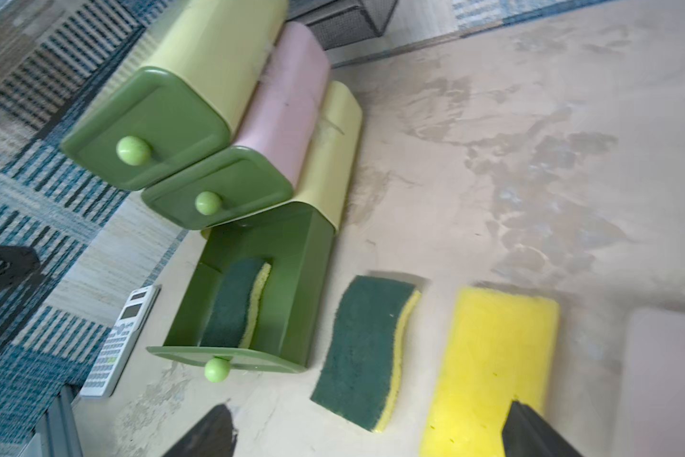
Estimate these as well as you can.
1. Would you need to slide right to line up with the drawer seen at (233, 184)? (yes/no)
No
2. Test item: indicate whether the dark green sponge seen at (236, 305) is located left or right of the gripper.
Left
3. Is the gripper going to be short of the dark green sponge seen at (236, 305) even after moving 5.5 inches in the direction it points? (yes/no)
Yes
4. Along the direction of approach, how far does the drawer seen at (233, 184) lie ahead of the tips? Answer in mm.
About 249 millimetres
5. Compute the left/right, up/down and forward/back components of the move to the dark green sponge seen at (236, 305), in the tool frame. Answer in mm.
Left 162 millimetres, down 145 millimetres and forward 254 millimetres
